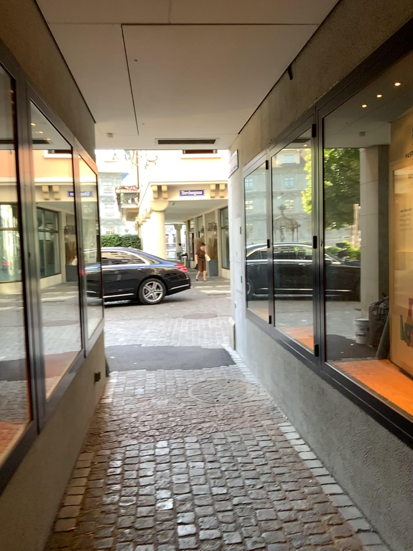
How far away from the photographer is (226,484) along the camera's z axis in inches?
104

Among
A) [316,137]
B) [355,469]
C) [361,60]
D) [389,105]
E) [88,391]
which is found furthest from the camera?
[88,391]

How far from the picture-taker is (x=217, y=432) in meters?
3.36

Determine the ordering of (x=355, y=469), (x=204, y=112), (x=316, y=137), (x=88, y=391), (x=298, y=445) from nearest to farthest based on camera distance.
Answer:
(x=355, y=469), (x=316, y=137), (x=298, y=445), (x=88, y=391), (x=204, y=112)

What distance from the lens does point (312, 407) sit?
300 cm

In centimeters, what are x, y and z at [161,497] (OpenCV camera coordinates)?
(-25, 123, 253)

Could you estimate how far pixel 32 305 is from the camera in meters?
2.05

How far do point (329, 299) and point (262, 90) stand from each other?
1.80m

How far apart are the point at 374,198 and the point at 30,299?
2016 mm

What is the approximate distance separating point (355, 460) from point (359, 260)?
1.15 metres

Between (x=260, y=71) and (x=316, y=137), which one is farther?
(x=260, y=71)

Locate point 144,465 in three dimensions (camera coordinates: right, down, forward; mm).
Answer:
(-399, 1203, 2900)

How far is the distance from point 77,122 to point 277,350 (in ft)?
7.72

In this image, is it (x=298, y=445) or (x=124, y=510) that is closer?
(x=124, y=510)

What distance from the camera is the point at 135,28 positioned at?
2557mm

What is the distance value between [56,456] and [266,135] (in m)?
2.83

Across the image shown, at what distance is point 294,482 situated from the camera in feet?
8.58

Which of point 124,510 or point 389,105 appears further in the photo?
point 389,105

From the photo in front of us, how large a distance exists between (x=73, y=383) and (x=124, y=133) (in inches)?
118

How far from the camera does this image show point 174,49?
2.84m

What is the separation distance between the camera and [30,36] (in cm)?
213

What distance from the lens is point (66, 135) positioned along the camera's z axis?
3127 millimetres

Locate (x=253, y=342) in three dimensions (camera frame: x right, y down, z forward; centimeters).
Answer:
(45, 66, 445)
